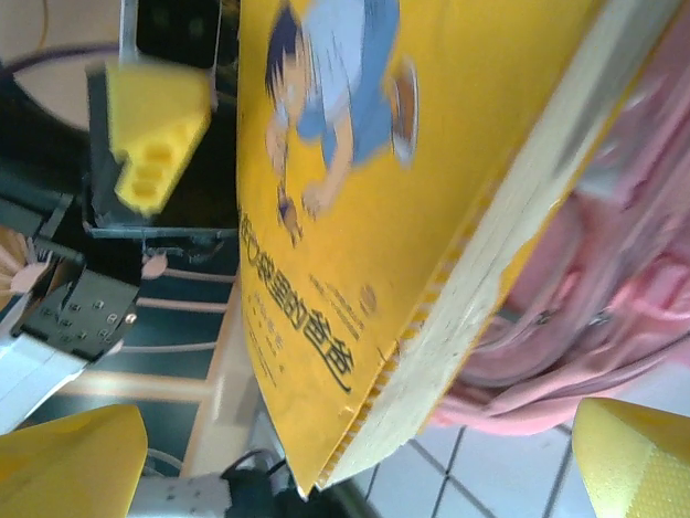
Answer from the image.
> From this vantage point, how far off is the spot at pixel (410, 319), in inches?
About 4.7 in.
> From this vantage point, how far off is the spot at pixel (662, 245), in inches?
About 9.9 in.
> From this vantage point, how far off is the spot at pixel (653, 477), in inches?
About 2.7 in.
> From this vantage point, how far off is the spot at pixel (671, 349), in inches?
About 10.6 in.
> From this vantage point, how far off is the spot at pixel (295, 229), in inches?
About 6.6 in.
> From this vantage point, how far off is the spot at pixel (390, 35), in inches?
About 4.4 in.
